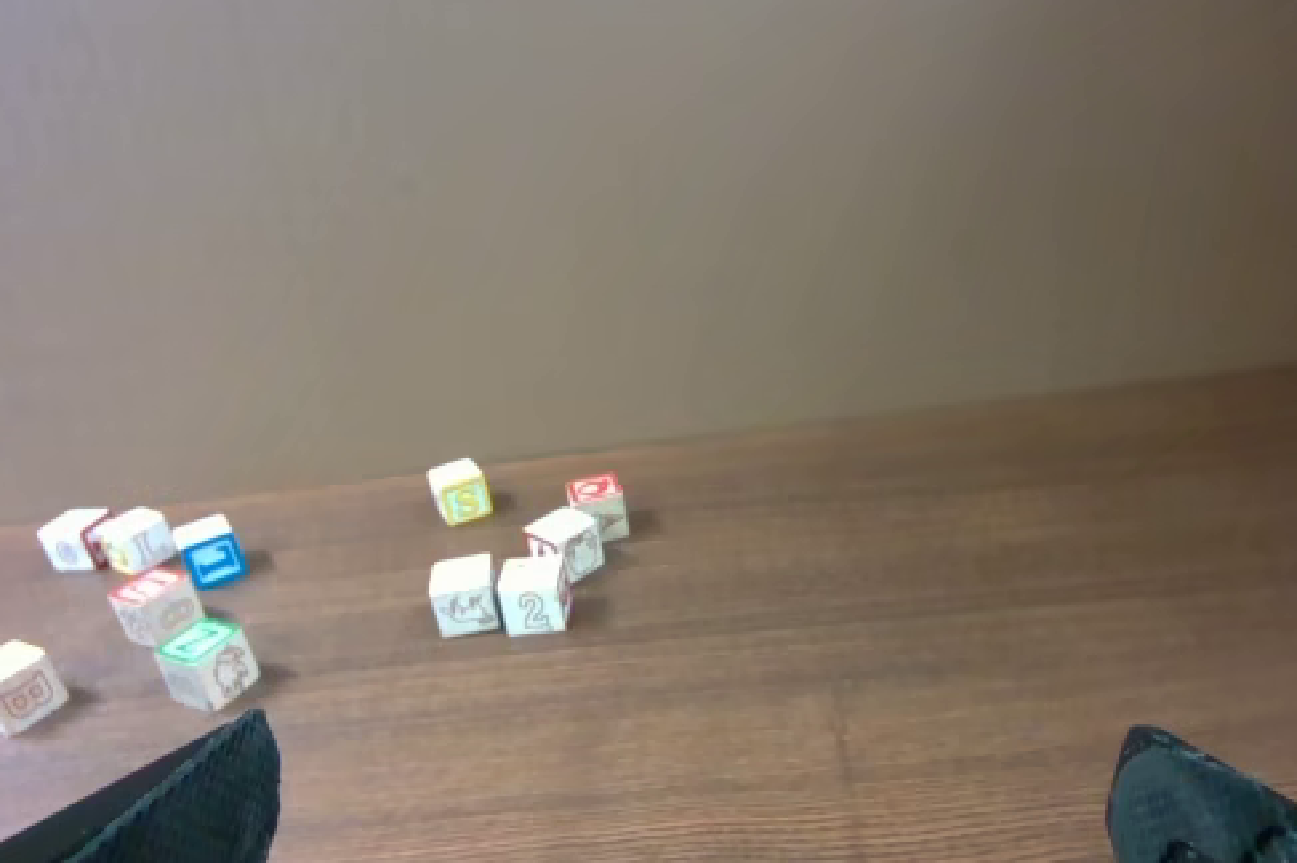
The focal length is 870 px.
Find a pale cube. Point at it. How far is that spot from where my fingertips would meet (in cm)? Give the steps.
Where the fingertips would meet: at (692, 768), depth ≈ 9.5 cm
Pale cube: at (533, 589), depth ≈ 43.2 cm
Ahead = object depth - fingertip depth = 43.2 - 9.5 = 33.7 cm
Right of the fingertips ≈ -8.0 cm
Down from the fingertips ≈ 3.4 cm
Distance = √(ahead² + right² + down²) = √(33.7² + (-8.0)² + 3.4²) = 34.8 cm
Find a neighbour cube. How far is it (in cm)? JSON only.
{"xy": [6, 683], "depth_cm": 40.9}
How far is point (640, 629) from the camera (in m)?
0.44
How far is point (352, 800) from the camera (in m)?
0.35
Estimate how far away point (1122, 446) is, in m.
0.56
